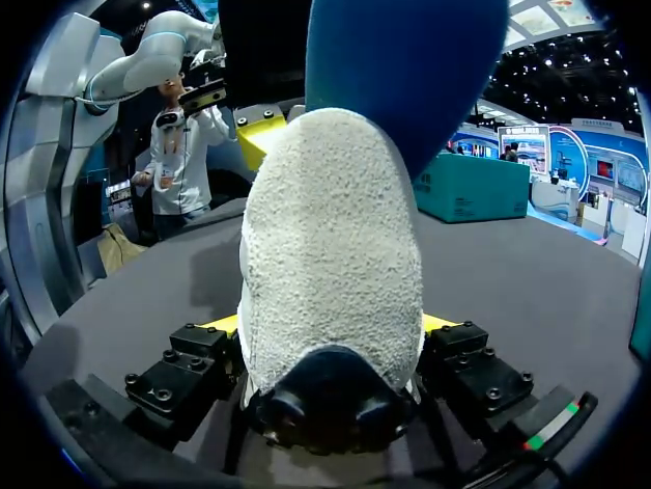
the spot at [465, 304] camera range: 16 cm
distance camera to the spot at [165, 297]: 19 cm
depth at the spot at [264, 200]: 5 cm
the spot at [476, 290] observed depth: 18 cm
